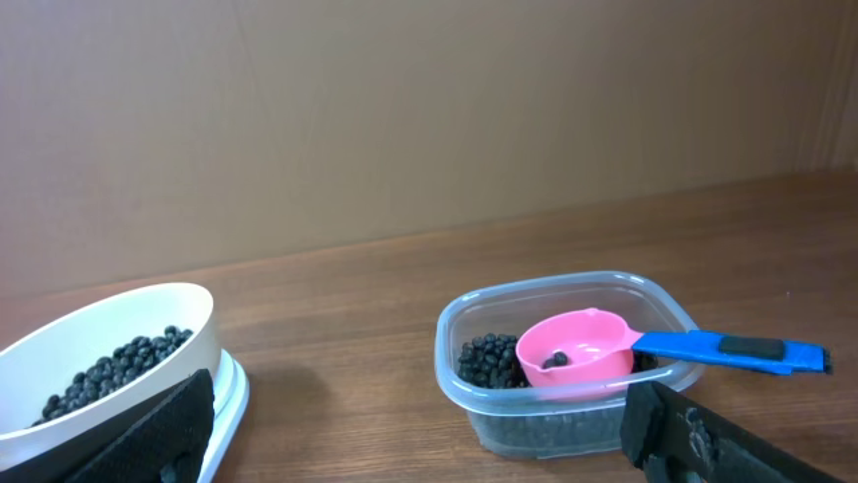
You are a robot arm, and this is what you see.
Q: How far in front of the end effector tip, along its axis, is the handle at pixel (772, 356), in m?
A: About 0.095 m along the axis.
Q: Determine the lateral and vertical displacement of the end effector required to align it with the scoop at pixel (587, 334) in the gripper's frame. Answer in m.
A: Move the gripper 0.116 m to the right and 0.120 m down.
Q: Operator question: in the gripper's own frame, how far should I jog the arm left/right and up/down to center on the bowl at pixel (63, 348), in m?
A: The in-plane displacement from the gripper axis to the bowl at pixel (63, 348) amounts to 0.302 m to the left and 0.159 m down.
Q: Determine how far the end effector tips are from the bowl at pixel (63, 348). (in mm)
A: 404 mm, roughly.
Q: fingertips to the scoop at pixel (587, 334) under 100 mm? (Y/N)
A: N
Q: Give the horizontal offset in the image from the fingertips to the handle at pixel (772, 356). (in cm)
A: Probably 16.7 cm to the right.
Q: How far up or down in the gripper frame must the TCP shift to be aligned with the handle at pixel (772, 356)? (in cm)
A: Shift 6.5 cm down.
